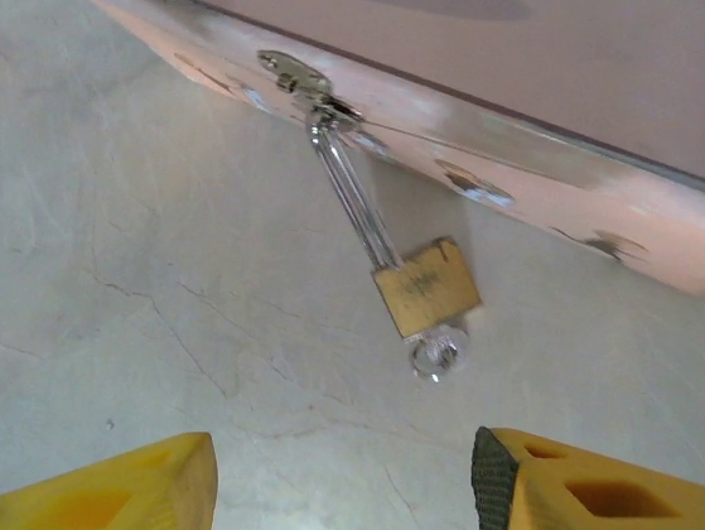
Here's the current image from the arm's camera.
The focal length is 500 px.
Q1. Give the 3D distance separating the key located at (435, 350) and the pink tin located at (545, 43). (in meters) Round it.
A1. 0.11

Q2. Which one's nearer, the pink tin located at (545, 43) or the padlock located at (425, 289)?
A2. pink tin

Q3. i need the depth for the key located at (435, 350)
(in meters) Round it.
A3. 0.18

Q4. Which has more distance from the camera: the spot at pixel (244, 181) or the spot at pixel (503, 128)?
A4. spot at pixel (244, 181)

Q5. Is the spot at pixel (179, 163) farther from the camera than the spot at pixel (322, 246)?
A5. Yes.

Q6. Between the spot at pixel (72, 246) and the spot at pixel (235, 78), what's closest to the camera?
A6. spot at pixel (235, 78)

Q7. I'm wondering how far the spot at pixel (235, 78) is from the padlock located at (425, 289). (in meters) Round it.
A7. 0.10

